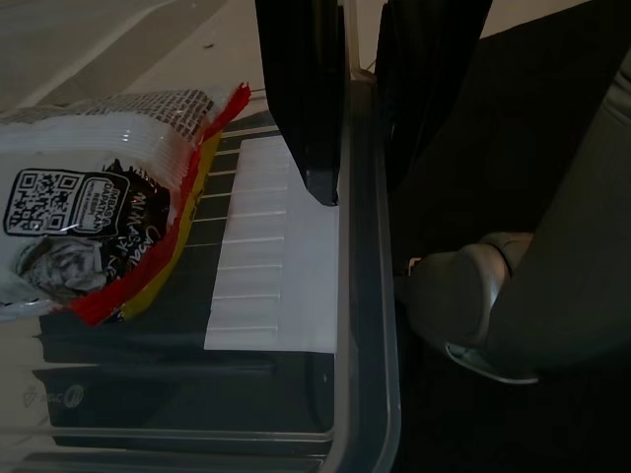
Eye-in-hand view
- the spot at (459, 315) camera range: 31.2 cm
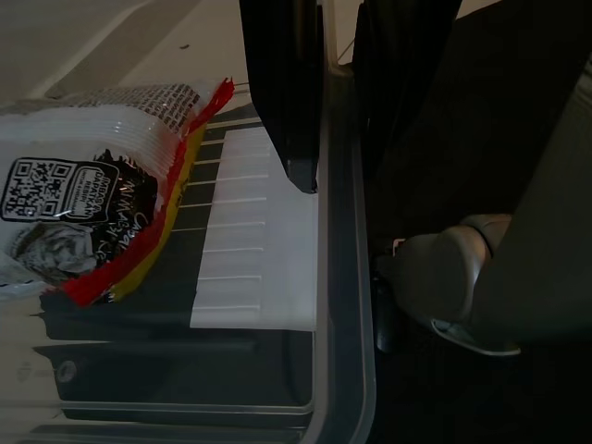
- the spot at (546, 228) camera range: 15.9 cm
